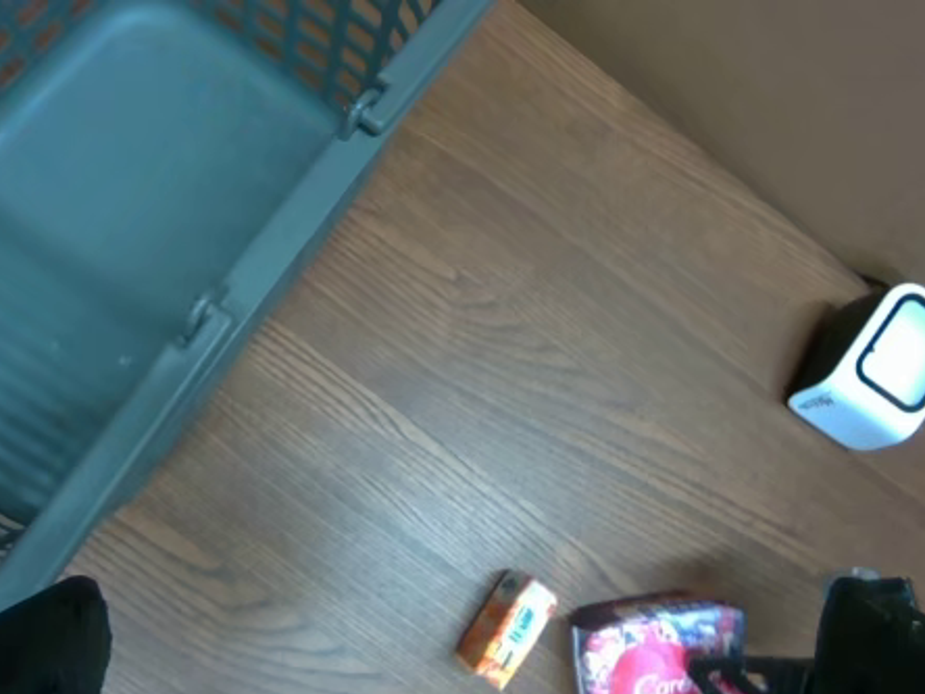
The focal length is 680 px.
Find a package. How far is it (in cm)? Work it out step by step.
Position in the image: (511, 622)
Edge pixels: (477, 671), (537, 581)
Span in the image = √((537 - 477)² + (671 - 581)²) = 108 px
Actual span ≈ 7.3 cm
Depth = focal length · actual span / span in the image = 680 · 7.3 / 108 = 46.0 cm
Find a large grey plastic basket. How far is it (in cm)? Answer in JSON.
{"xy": [76, 167], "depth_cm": 48.8}
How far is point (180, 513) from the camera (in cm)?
47.1
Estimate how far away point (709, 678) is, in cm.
45.5
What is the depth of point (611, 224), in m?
0.60
